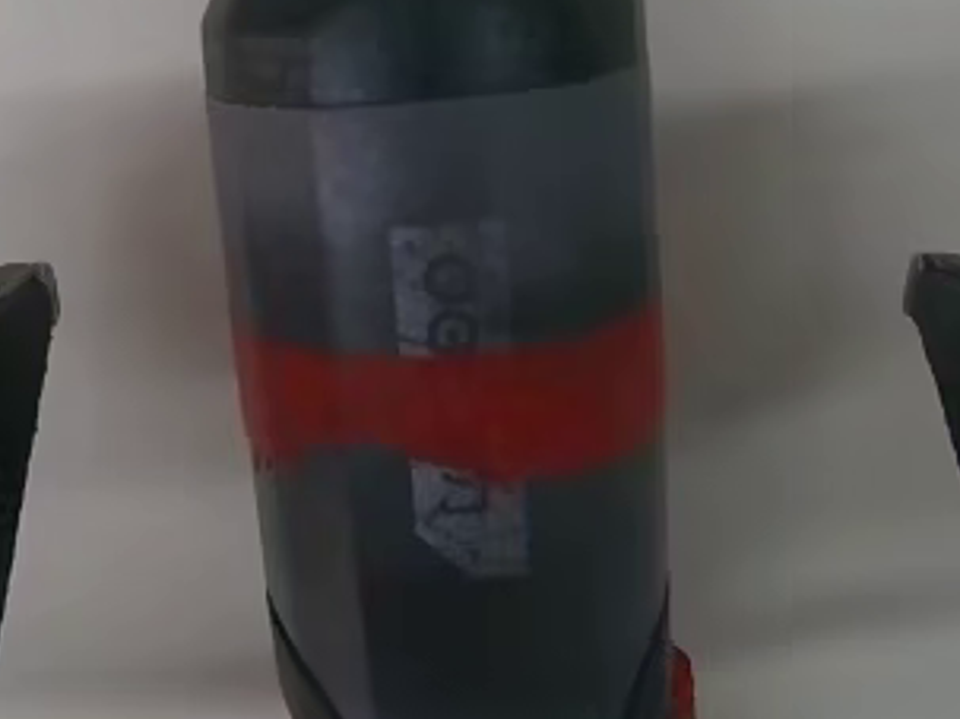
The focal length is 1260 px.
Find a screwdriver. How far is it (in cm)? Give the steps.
Pixel: (445, 375)
Edge pixels: (228, 261), (651, 230)
Span in the image = √((651 - 228)² + (261 - 230)²) = 424 px
True span ≈ 3.4 cm
Depth = focal length × true span / span in the image = 1260 × 3.4 / 424 = 10.1 cm
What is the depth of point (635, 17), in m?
0.097
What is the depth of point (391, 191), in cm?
9.0
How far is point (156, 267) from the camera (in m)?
0.115
